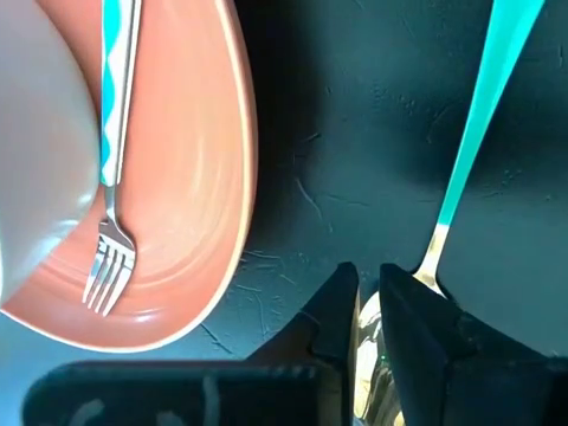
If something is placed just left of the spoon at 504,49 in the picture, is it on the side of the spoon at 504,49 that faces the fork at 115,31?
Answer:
yes
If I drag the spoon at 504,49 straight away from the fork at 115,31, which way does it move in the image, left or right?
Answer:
right
